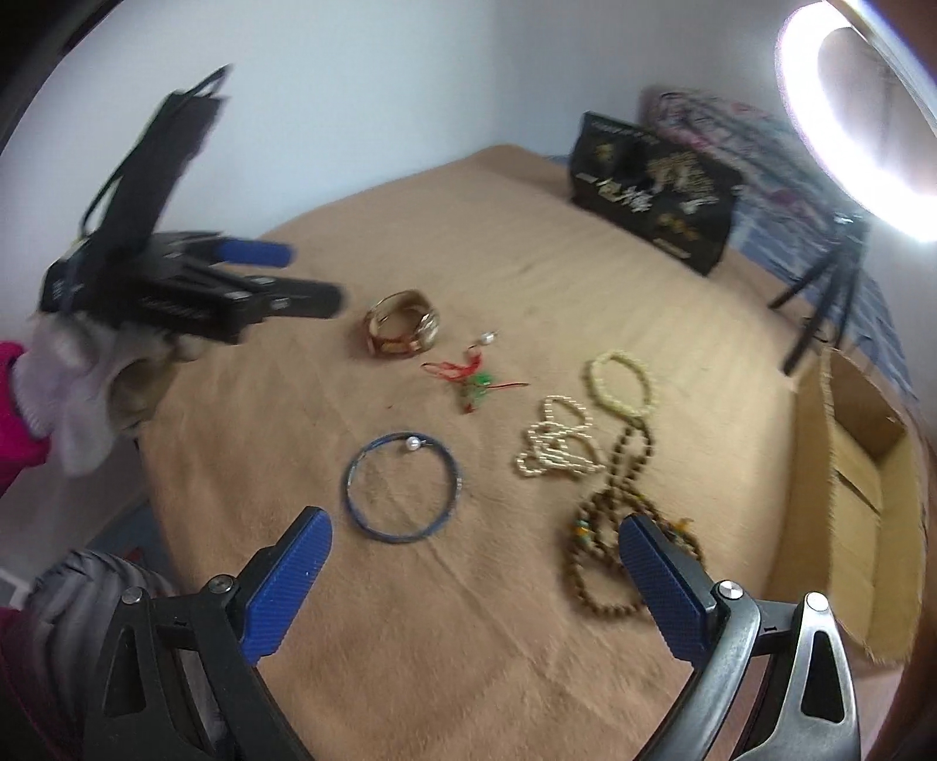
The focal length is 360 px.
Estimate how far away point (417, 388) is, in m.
0.248
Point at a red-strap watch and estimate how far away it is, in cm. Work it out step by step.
Pixel: (404, 330)
Edges: (366, 341), (437, 310)
Span in pixels = √((437 − 366)² + (341 − 310)²) = 77 px
Real span ≈ 5.9 cm
Distance from the camera = focal length × real span ÷ span in pixels = 360 × 5.9 ÷ 77 = 27.6 cm
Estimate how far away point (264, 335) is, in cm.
28.4
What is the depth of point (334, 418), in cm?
23.5
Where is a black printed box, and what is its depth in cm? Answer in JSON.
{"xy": [650, 194], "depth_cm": 35.3}
